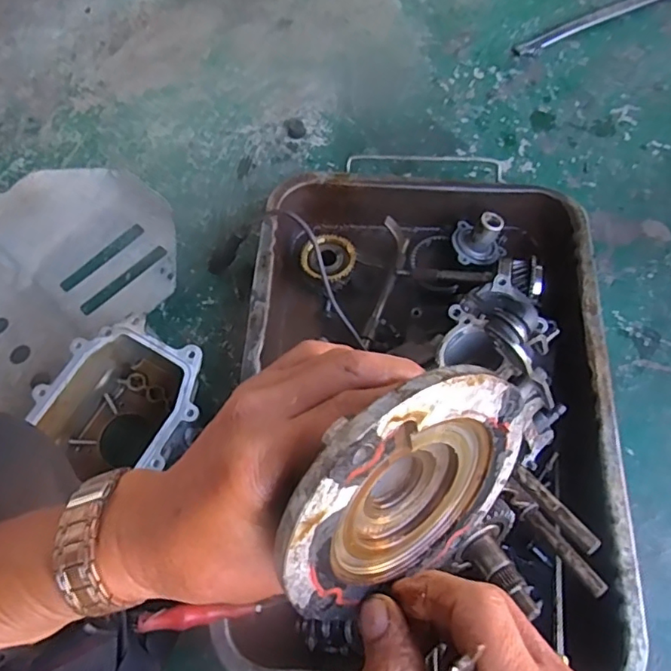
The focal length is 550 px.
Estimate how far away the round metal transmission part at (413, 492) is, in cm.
21.2
